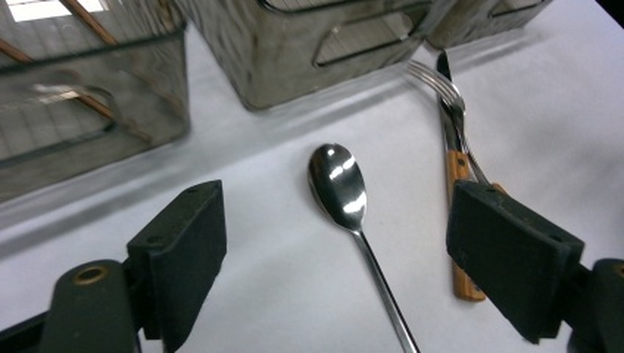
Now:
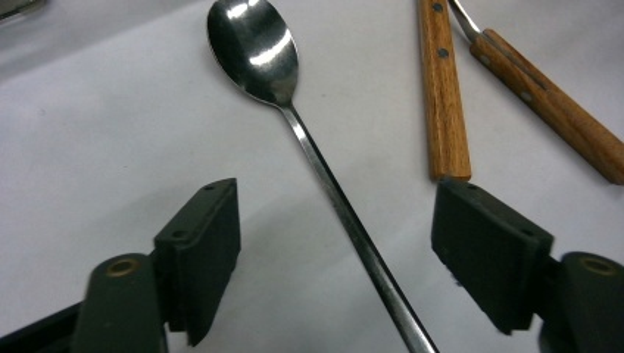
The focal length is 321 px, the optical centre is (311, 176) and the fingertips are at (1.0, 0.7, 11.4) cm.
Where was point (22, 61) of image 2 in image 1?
[168, 179]
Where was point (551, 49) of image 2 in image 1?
[535, 194]
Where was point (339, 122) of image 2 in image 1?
[393, 246]
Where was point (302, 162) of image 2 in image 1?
[368, 277]
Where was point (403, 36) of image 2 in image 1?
[436, 178]
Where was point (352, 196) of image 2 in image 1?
[402, 306]
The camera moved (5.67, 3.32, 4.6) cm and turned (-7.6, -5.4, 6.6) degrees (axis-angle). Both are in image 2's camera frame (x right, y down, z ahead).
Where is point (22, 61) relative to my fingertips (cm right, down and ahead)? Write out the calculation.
Match in image 1: (168, 179)
Lens distortion: small
Corrected for the turn = (168, 179) rotated by (7.6, 5.4, -6.6) degrees = (201, 151)
Disparity in x = 201 - 22 = 179 px
Pixels from centre = 201 - 311 = -110 px
Depth = (focal length × move right - pixels from centre × move ahead) / disparity = (321 × 5.67 - (-110) × 4.6) / 179 = (1820.07 - (-506)) / 179 = 2326.07 / 179 = 13.0 cm
Right of the camera ≈ -11.8 cm
Down from the camera ≈ -4.8 cm
From the fingertips = (right, down, depth) - fingertips = (-11.8, -4.8, 13.0) - (1.0, 0.7, 11.4) = (-12.8, -5.5, 1.6) cm
Between the fingers? no
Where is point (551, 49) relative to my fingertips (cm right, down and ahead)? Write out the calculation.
Match in image 1: (535, 194)
Lens distortion: small
Corrected for the turn = (535, 194) rotated by (7.6, 5.4, -6.6) degrees = (583, 121)
Disparity in y = 121 - 49 = 72 px
Pixels from centre = 121 - 176 = -55 px
Depth = (focal length × move down - pixels from centre × move ahead) / disparity = (321 × 3.32 - (-55) × 4.6) / 72 = (1065.72 - (-253)) / 72 = 1318.72 / 72 = 18.3 cm
Right of the camera ≈ 13.8 cm
Down from the camera ≈ -7.4 cm
From the fingertips = (right, down, depth) - fingertips = (13.8, -7.4, 18.3) - (1.0, 0.7, 11.4) = (12.8, -8.1, 6.9) cm
Between the fingers? no
